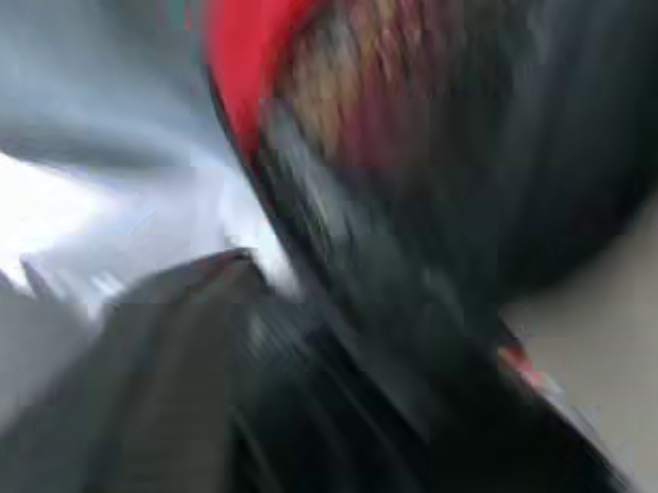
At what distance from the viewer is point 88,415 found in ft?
0.227

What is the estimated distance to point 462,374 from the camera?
0.135 m

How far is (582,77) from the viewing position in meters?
0.115

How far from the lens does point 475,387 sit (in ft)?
0.444

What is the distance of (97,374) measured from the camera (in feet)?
0.242

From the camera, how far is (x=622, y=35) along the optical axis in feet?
0.366

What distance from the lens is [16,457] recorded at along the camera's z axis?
2.65 inches

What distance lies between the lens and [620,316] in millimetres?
129
